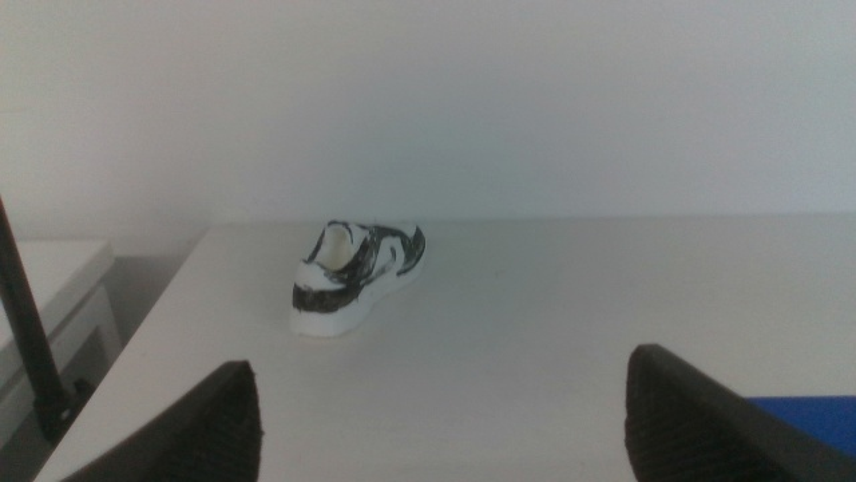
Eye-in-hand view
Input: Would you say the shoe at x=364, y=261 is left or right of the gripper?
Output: left
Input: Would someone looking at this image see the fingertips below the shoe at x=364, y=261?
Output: yes
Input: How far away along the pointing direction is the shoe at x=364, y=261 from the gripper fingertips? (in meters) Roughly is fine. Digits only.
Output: 0.35
